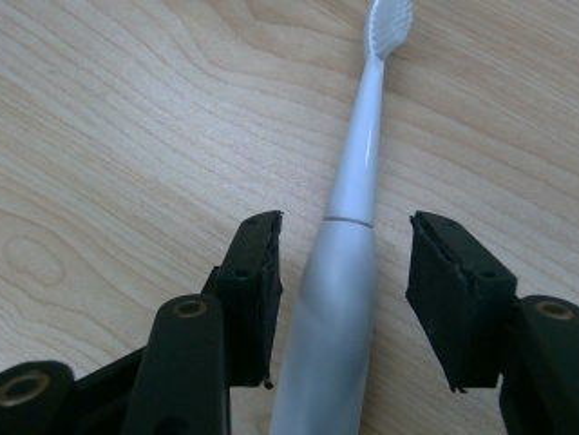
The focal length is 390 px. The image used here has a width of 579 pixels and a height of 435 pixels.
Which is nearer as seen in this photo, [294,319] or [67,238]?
[294,319]

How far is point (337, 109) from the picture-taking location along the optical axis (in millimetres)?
141

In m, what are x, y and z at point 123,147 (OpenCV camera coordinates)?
(-0.060, -0.025, 0.147)

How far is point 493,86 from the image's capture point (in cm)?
13.6

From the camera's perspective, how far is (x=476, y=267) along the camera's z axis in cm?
7.0

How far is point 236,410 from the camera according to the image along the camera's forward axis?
0.126 m

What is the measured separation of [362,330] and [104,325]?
0.088 m

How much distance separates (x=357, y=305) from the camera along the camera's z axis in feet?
0.368

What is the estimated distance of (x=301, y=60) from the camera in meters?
0.146

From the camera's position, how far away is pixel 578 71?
13.4 cm

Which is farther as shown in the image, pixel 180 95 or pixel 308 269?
pixel 180 95

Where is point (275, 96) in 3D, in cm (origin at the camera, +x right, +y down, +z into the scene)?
(-0.5, -4.4, 14.4)

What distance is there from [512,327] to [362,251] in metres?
0.056

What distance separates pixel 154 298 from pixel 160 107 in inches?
2.71

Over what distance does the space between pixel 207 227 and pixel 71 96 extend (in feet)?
0.244

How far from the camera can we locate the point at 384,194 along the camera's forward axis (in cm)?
13.4

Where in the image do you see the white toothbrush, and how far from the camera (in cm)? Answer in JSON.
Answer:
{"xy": [351, 182], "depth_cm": 12.5}
